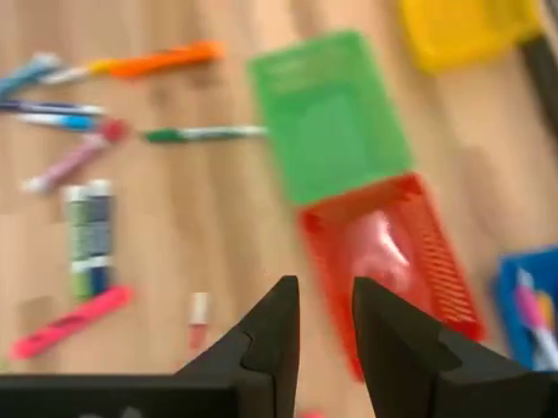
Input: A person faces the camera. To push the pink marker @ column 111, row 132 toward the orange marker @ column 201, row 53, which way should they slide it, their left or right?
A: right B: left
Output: B
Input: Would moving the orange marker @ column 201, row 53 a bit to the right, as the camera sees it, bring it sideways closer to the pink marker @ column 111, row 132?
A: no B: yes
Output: A
